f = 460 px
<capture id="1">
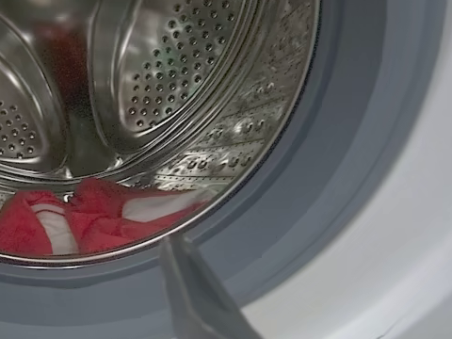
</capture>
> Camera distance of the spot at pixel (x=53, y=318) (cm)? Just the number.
28.0
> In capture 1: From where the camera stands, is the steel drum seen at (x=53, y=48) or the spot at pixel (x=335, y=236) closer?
spot at pixel (x=335, y=236)
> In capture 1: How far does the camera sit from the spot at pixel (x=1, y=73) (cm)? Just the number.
53.9
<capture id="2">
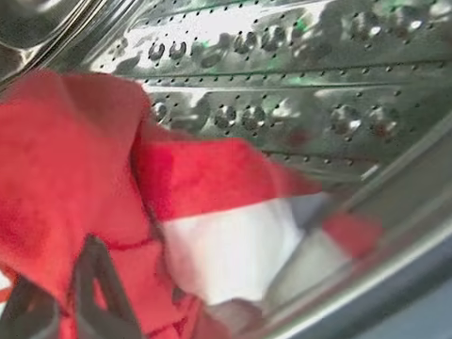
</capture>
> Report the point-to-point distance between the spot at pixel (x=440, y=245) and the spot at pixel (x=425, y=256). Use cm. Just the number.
0.4
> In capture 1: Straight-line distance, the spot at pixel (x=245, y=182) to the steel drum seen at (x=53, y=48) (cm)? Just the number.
33.5
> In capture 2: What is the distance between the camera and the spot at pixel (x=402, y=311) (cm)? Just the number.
14.0
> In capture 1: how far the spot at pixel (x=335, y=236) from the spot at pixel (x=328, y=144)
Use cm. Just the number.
5.6
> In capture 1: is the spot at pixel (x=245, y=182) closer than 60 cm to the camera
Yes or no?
yes
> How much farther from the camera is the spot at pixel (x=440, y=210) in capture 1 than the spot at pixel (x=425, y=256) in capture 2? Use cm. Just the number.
16.6
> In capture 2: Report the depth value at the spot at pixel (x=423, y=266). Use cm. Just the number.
14.1
